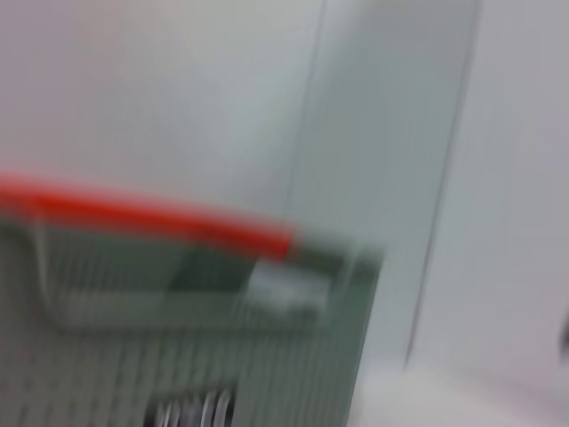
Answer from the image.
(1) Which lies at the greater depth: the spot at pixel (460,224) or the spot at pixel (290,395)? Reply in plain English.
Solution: The farther one is the spot at pixel (460,224).
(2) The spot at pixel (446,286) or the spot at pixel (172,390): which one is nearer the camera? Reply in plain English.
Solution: The closer one is the spot at pixel (172,390).
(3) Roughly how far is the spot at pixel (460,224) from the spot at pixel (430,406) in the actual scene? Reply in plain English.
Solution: Estimated: 315 millimetres.
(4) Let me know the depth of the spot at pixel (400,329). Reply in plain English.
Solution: 943 millimetres from the camera.
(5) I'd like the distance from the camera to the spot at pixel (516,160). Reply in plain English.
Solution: I'd say 896 millimetres.
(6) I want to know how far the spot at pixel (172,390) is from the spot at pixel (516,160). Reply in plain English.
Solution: I get 783 millimetres.
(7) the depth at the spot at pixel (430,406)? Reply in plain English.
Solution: 930 millimetres or so.
